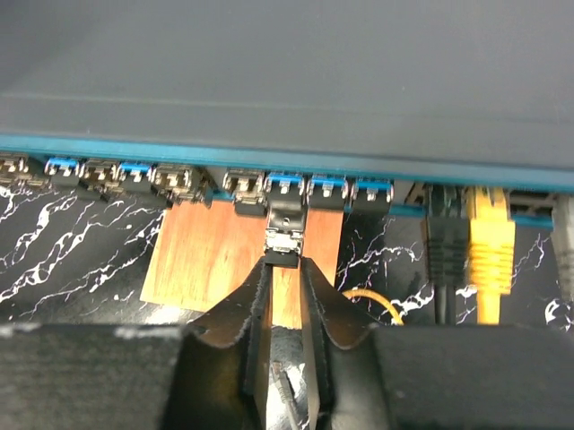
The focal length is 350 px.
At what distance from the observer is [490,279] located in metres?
0.107

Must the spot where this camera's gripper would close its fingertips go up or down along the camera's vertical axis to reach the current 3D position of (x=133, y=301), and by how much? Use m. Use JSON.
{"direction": "down", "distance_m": 0.081}

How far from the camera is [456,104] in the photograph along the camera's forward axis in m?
0.112

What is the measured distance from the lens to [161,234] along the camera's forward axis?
1.436 feet

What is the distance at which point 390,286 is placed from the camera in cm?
41.0

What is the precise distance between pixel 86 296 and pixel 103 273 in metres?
0.033

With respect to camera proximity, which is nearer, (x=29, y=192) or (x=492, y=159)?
(x=492, y=159)

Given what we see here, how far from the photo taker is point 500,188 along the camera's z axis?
0.372 feet

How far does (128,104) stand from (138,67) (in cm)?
1.7

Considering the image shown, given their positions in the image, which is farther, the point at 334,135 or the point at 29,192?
the point at 29,192

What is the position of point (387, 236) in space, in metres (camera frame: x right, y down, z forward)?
(0.118, 0.021, 0.429)

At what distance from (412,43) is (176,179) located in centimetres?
9.6

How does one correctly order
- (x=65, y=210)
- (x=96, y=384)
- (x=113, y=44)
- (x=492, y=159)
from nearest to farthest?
(x=96, y=384) < (x=492, y=159) < (x=113, y=44) < (x=65, y=210)

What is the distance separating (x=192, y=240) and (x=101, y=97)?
0.316m

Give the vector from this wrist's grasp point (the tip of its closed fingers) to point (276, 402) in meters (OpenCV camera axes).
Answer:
(-0.013, 0.181, 0.230)

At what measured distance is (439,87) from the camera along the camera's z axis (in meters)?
0.115

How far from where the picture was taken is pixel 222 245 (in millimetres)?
426

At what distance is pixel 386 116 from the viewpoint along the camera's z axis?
0.371 feet

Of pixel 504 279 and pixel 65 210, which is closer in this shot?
pixel 504 279

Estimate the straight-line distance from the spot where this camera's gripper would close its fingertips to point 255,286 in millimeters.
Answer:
43

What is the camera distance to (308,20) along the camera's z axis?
5.13 inches

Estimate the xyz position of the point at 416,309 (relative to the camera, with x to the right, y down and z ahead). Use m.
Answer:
(0.144, 0.104, 0.400)

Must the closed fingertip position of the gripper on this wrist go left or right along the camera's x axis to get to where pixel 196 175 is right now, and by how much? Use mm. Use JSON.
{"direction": "left", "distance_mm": 32}

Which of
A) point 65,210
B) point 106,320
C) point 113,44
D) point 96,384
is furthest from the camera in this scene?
point 65,210

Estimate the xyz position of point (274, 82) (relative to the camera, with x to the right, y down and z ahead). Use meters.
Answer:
(-0.005, -0.047, 0.122)

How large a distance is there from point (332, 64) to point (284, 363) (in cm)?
34.5
